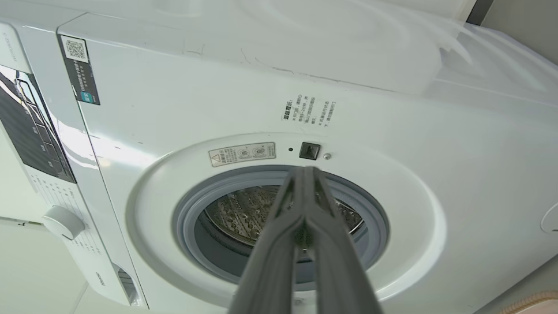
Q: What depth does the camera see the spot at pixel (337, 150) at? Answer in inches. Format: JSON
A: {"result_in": 12.9}
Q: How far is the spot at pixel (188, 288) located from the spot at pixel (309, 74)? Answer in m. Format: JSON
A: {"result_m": 0.499}
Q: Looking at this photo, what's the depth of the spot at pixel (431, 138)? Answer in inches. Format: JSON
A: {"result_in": 11.3}
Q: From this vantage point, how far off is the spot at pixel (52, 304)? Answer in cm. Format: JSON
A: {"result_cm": 103.8}
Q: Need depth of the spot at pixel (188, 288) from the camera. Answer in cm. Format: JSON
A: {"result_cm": 56.5}
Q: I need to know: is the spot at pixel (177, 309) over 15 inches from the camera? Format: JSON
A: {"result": true}
